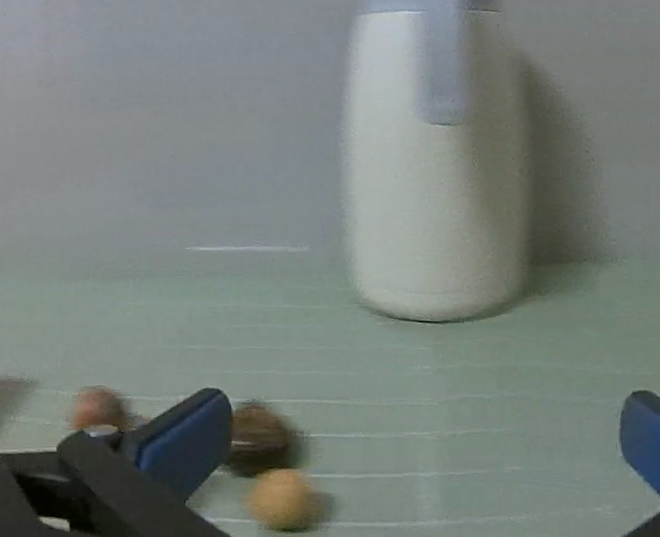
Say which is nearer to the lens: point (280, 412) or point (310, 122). point (280, 412)
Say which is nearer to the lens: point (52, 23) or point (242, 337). point (242, 337)
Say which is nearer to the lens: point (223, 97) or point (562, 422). point (562, 422)
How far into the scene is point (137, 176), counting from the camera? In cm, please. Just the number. 56.2
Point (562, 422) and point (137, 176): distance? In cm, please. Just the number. 43.5
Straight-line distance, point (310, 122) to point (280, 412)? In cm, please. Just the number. 27.8
